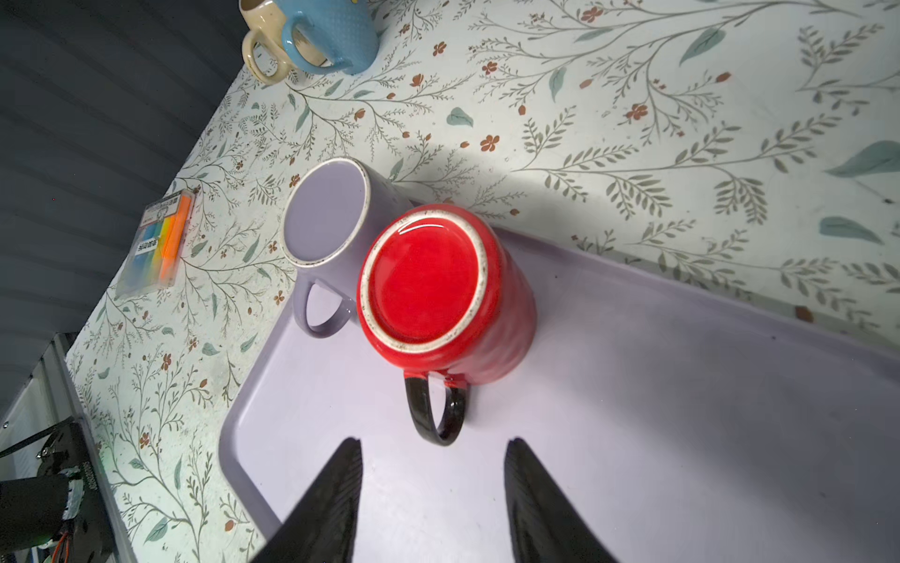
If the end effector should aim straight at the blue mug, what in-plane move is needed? 9.6 centimetres left, then 15.7 centimetres up.
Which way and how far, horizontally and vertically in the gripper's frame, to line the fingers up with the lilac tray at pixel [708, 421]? 14.0 centimetres right, then 4.6 centimetres down.
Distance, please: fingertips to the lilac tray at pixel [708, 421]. 15.5 centimetres.
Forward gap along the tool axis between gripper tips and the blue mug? 33.8 centimetres.
